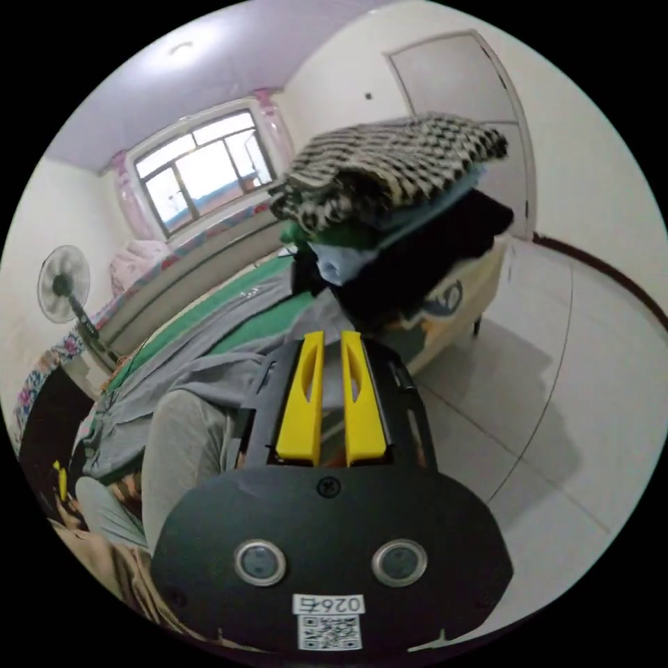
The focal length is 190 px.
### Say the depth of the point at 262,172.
Roughly 264.3 centimetres from the viewpoint.

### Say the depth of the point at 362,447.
Roughly 6.1 centimetres from the viewpoint.

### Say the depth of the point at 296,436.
Roughly 6.4 centimetres from the viewpoint.

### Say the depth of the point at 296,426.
Roughly 6.7 centimetres from the viewpoint.

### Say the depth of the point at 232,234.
Roughly 129.2 centimetres from the viewpoint.

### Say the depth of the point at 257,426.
Roughly 6.6 centimetres from the viewpoint.

